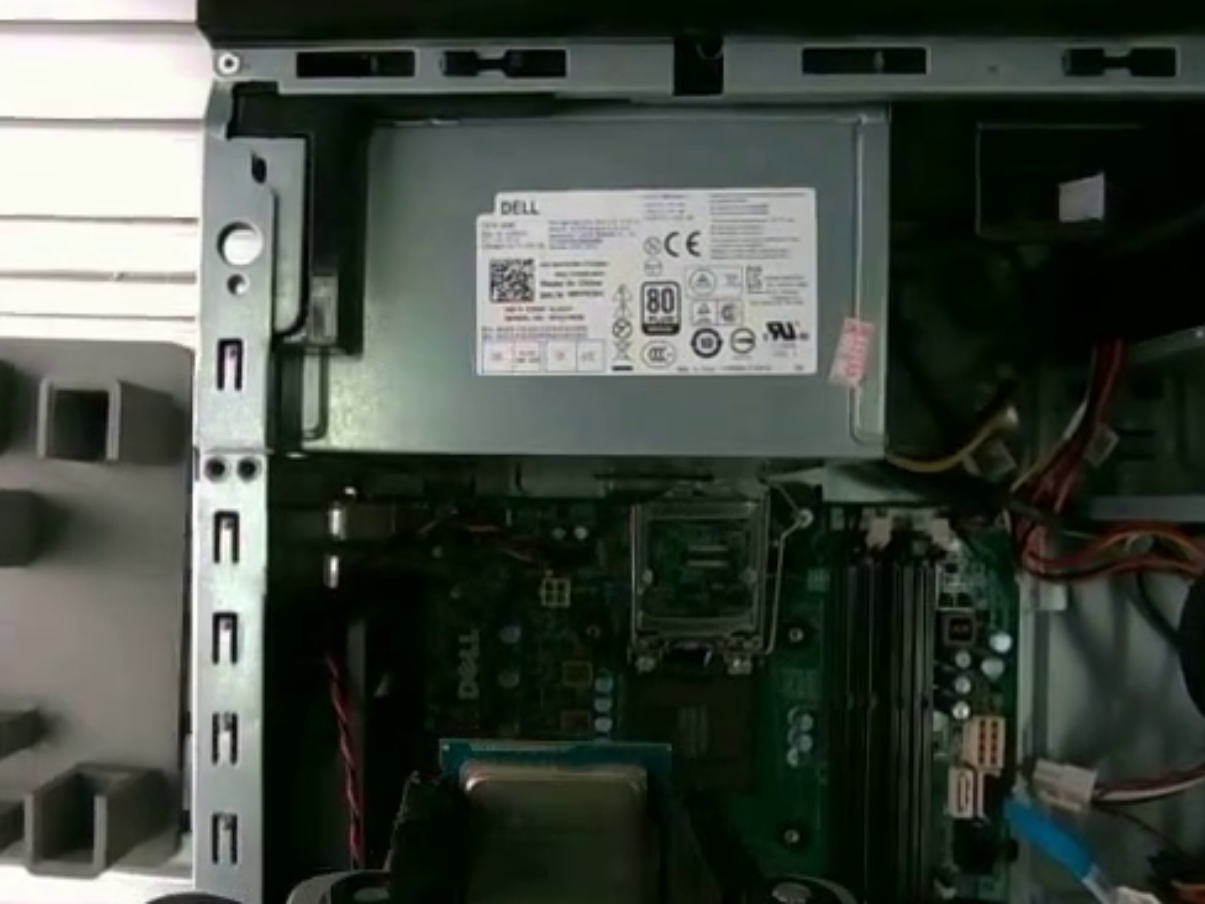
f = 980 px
From the camera's viewpoint, the farther of the black socket at (697, 574) and the grey power supply box at (606, 174) is the black socket.
Taking its longest dimension, the grey power supply box at (606, 174) measures about 119mm.
The span of the grey power supply box at (606, 174) from edge to edge is 78mm.
For the black socket at (697, 574), the width is 49mm.
From the viewpoint of this photo, the cpu at (554, 858) is 154mm away.
